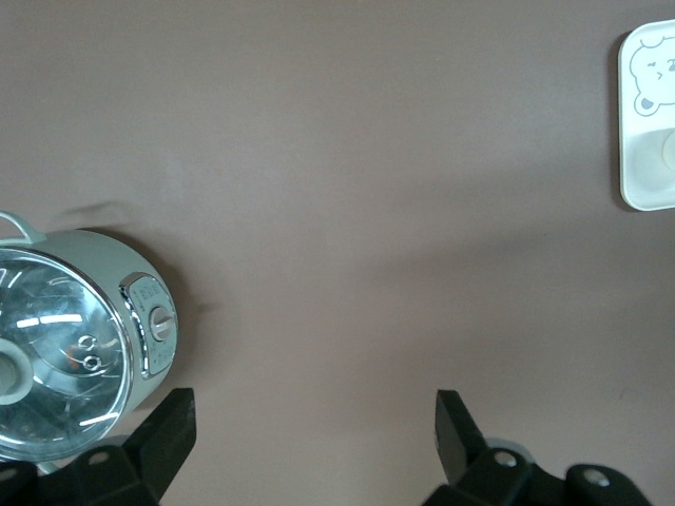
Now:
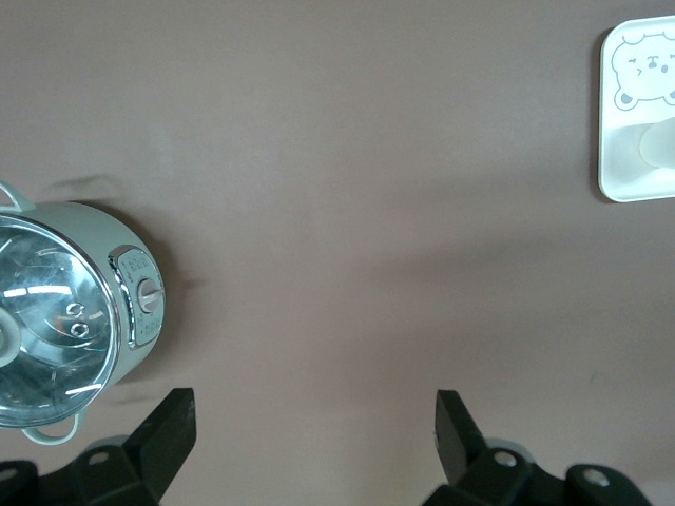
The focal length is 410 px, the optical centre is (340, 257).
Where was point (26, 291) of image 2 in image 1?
[39, 321]
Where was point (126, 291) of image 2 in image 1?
[137, 319]
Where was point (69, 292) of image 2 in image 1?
[81, 321]
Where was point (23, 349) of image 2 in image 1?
[38, 380]
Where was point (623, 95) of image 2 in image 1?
[644, 100]
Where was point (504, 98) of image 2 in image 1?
[518, 108]
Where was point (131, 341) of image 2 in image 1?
[144, 370]
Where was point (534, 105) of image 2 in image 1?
[549, 115]
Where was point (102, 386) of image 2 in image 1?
[117, 416]
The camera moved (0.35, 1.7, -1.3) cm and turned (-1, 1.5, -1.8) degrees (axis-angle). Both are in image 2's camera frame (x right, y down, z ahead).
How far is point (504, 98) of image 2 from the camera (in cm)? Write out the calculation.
Match in image 1: (518, 108)
Lens distortion: small
Corrected for the turn = (518, 108) rotated by (1, -1.5, 1.8) degrees = (511, 107)
Disparity in y = 107 − 98 = 9 px, too small to triangulate
Depth ≈ 52.3 cm
